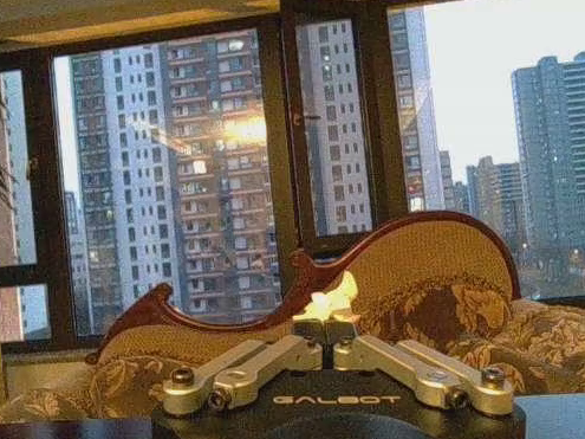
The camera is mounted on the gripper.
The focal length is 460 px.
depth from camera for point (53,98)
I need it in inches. 96.8 inches
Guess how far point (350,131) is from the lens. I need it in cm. 229.3 centimeters
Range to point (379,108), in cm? 228.9 centimeters
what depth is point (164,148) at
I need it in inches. 95.2 inches
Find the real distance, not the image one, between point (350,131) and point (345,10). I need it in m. 0.599 meters
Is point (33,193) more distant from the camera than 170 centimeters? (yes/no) yes
